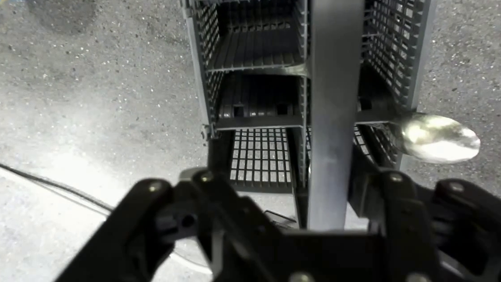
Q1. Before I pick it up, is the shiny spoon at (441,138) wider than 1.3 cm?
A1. Yes

